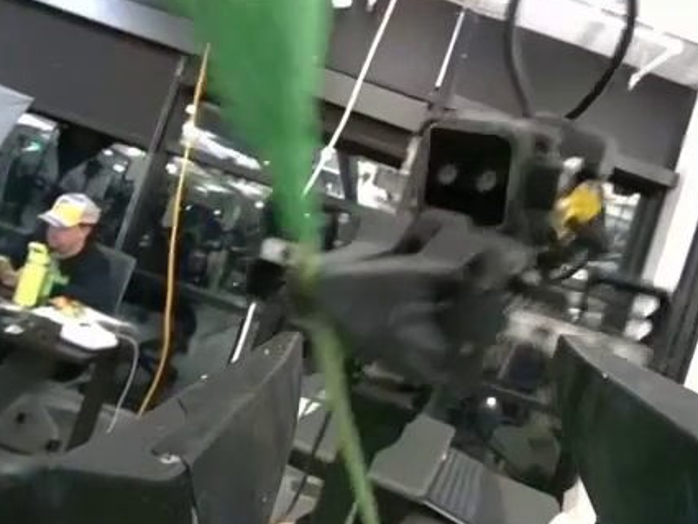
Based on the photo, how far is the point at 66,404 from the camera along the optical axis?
9.381 feet

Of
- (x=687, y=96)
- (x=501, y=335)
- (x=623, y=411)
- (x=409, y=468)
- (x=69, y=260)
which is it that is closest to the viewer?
(x=623, y=411)

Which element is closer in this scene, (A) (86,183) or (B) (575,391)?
(B) (575,391)

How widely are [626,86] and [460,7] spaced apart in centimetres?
118.7

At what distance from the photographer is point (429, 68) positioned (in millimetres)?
3335

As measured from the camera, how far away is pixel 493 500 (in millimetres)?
1220

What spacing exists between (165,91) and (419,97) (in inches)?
62.32

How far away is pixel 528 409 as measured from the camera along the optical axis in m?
3.68

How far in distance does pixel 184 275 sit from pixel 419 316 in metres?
3.63

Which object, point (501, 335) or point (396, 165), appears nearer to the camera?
point (501, 335)

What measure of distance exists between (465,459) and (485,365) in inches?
53.95

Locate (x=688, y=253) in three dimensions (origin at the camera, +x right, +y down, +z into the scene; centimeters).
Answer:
(44.4, -1.1, 66.3)

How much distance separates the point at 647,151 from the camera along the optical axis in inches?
130.38

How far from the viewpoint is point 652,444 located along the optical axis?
0.07 m

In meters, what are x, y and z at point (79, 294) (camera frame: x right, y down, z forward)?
(-1.299, 0.160, 2.655)

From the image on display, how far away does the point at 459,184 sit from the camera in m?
0.23

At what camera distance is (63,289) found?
2.54 meters
